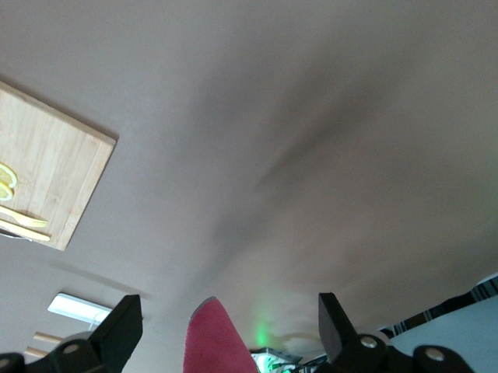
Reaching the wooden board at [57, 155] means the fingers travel 28.8 cm to the left, 7.4 cm up and 31.6 cm forward.
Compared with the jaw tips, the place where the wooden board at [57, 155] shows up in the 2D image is higher.
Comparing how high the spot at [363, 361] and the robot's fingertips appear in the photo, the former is lower.
